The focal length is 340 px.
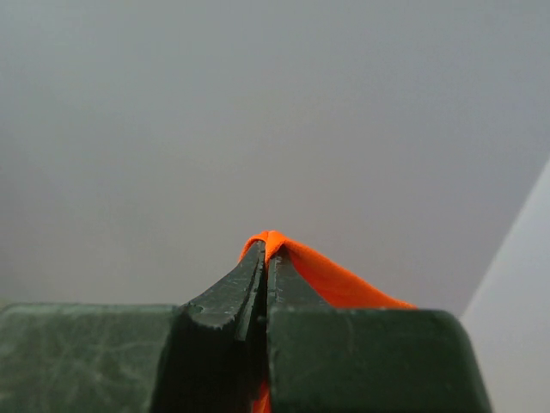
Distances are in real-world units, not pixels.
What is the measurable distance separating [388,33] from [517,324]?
1.562 feet

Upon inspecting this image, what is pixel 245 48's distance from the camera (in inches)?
21.45

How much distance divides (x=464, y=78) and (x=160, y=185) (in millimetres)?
569

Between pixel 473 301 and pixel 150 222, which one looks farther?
pixel 150 222

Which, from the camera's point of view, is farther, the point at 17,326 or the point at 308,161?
the point at 308,161

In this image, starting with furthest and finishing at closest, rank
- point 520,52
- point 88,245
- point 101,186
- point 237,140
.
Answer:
point 88,245 → point 101,186 → point 237,140 → point 520,52

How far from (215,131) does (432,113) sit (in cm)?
36.9

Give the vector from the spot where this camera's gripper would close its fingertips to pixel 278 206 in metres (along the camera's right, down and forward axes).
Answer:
(-0.002, -0.014, 0.502)

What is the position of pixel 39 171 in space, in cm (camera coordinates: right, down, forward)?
(-52.5, -7.2, 72.6)

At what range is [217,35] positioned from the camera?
21.46 inches

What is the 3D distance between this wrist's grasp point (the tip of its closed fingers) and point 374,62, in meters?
0.46

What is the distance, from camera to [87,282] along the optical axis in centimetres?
82.9

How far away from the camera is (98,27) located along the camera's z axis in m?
0.58

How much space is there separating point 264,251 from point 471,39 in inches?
20.23

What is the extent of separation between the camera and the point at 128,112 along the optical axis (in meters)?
0.63

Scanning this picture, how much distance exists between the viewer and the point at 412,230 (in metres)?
0.61

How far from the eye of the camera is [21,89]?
2.155 ft

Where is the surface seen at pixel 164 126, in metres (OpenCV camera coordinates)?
(-0.219, -0.147, 0.631)

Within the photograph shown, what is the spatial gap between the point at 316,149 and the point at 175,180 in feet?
0.94

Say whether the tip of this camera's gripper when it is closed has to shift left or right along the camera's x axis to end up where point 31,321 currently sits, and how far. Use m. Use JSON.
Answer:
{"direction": "left", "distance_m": 0.020}

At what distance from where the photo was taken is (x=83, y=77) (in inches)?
24.44

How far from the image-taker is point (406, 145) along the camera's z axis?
0.56 meters

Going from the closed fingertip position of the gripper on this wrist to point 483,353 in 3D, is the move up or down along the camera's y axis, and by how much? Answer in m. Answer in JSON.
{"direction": "down", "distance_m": 0.234}

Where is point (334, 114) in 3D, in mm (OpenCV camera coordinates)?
(88, -149, 559)

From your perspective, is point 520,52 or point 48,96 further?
point 48,96

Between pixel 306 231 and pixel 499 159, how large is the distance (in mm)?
349

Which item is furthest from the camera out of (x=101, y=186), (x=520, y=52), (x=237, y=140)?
(x=101, y=186)
